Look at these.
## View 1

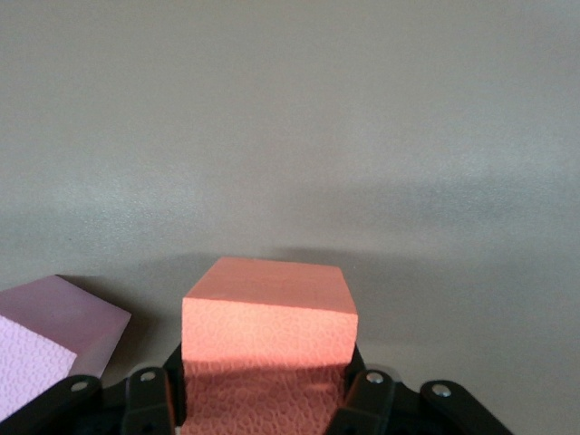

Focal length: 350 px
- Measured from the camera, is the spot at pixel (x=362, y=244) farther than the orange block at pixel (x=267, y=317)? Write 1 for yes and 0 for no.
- 1
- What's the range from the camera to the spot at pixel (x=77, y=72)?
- 23 cm
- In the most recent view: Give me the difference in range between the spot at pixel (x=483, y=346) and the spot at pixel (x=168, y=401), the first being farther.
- 14 cm
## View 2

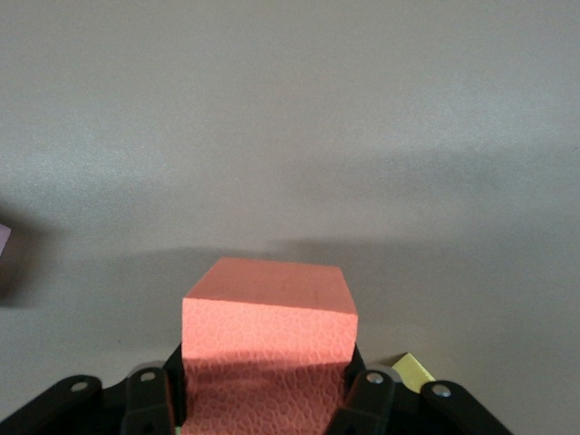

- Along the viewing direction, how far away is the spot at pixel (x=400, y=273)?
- 25 cm
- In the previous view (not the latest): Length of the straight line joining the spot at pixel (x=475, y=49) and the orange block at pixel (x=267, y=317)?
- 23 cm
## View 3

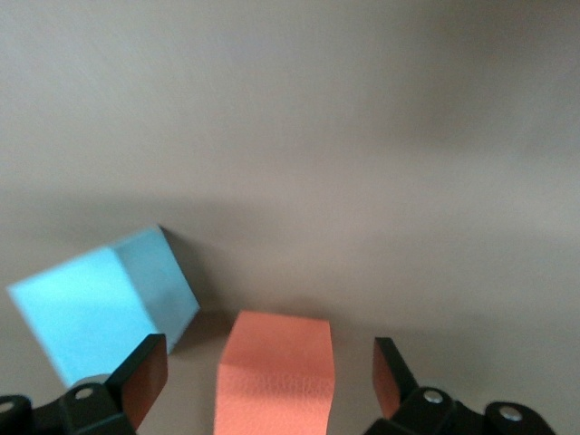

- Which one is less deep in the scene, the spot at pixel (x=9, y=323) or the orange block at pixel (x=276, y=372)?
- The orange block at pixel (x=276, y=372)
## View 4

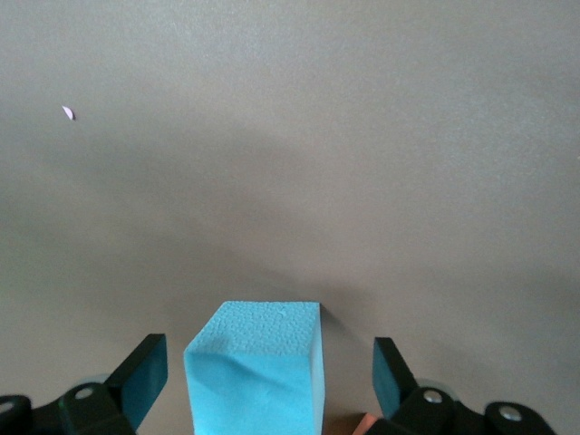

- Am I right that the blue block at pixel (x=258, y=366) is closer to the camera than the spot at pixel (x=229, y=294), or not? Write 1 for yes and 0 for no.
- 1
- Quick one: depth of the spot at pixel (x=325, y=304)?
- 20 cm
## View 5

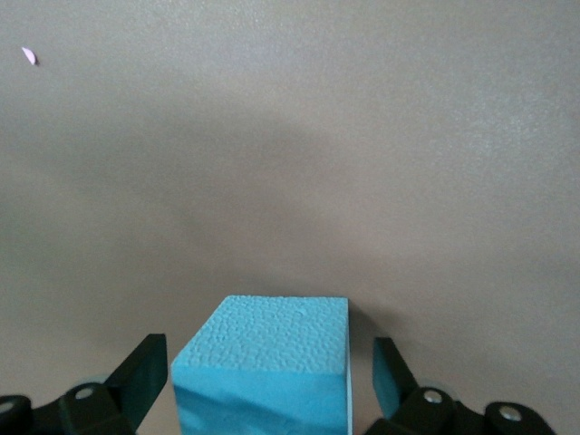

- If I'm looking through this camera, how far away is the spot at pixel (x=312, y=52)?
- 14 cm
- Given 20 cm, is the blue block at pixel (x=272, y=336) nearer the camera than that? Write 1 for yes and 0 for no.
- 1
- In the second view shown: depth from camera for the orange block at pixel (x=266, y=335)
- 12 cm
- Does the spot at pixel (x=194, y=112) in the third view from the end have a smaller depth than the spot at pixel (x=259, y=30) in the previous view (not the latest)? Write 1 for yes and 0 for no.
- 0
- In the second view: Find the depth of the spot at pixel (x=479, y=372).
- 26 cm
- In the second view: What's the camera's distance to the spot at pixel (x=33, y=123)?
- 22 cm
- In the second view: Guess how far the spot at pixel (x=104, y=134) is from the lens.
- 23 cm
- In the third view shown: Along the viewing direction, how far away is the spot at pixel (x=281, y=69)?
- 20 cm
